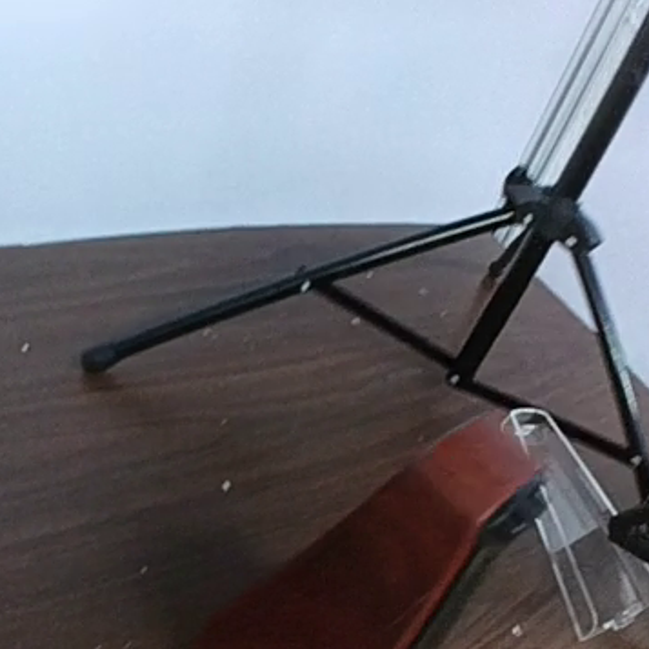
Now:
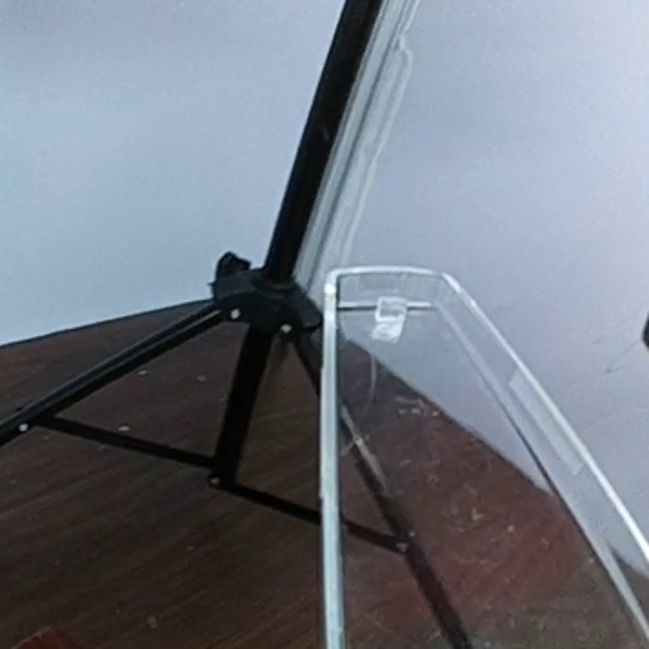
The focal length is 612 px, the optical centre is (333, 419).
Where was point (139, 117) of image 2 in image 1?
[398, 37]
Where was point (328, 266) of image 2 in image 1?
hidden
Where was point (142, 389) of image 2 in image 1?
[370, 291]
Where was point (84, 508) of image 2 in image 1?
[322, 384]
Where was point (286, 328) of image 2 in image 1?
[571, 240]
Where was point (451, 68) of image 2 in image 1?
out of view
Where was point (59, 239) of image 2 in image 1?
[305, 136]
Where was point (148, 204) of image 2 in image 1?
[389, 121]
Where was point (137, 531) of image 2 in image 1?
[372, 414]
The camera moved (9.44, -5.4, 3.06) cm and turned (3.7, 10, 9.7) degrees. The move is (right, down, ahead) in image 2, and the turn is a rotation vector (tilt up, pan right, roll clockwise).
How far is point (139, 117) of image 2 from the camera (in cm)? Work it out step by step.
Match in image 1: (398, 37)
Lens distortion: too large to triangulate
Depth ≈ 51.4 cm
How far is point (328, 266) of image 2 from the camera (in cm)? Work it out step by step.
Match in image 1: hidden, so can't triangulate
Depth ≈ 80.8 cm
